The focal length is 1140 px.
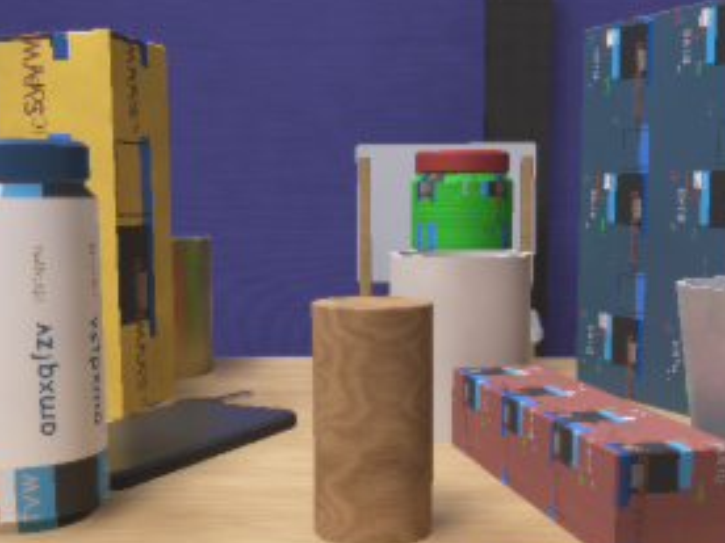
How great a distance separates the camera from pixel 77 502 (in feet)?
1.313

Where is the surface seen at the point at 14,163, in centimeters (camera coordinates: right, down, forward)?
(-11.6, -3.5, 38.4)

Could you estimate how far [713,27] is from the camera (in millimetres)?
580

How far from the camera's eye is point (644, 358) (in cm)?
63.4

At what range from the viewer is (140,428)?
535 mm

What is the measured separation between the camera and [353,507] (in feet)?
1.236

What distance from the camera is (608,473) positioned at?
36.0cm

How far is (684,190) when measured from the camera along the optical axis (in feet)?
1.973

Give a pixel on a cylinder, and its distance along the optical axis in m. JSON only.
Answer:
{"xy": [374, 421], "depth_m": 0.374}

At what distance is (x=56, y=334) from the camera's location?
1.286 ft
